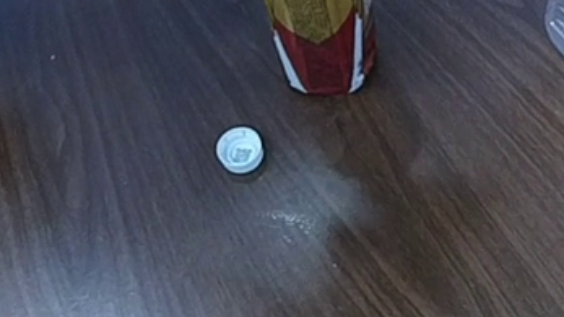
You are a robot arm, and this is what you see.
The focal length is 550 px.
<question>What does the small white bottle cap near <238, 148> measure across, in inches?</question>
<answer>1.3</answer>
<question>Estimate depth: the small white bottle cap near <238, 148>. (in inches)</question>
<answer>14.4</answer>
